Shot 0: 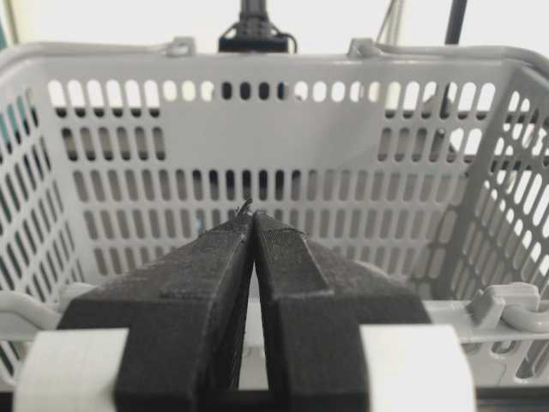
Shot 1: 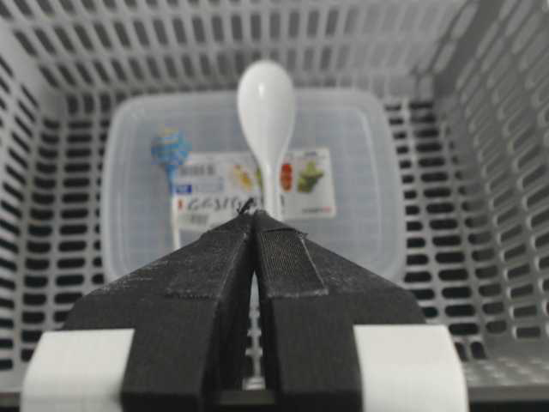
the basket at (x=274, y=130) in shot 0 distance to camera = 48.1 cm
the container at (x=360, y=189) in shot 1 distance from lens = 38.8 cm
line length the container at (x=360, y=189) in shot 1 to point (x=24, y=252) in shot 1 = 27.3 cm
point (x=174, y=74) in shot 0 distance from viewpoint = 43.1 cm
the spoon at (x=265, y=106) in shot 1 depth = 39.1 cm
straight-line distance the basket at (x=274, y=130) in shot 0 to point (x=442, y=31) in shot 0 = 66.8 cm
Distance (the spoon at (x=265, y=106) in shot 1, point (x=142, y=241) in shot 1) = 12.8 cm
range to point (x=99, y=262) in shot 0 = 57.8 cm
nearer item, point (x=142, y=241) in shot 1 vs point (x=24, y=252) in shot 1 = point (x=142, y=241) in shot 1
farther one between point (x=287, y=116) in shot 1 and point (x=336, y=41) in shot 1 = point (x=336, y=41) in shot 1
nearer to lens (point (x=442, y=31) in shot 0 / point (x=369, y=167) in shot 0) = point (x=369, y=167) in shot 0
